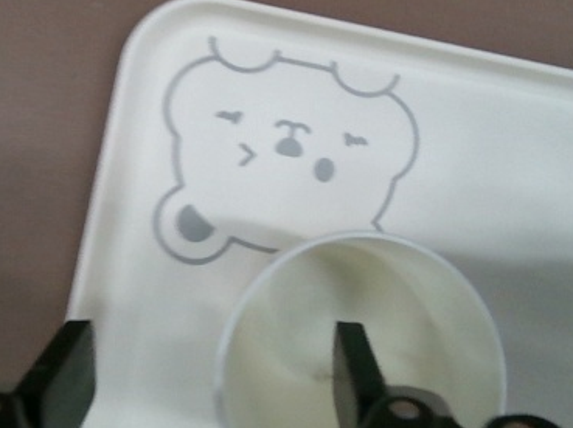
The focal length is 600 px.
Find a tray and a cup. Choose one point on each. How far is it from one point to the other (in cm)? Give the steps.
Tray: pixel (267, 127), depth ≈ 23.5 cm
Cup: pixel (434, 337), depth ≈ 21.7 cm
Offset in the image plane ≈ 9.7 cm
Depth offset = 23.5 − 21.7 = 1.8 cm
Total distance = √(offset in the image plane² + depth offset²) = √(9.7² + 1.8²) = 9.9 cm
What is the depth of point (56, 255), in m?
0.23
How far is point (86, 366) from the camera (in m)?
0.16
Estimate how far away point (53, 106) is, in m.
0.23
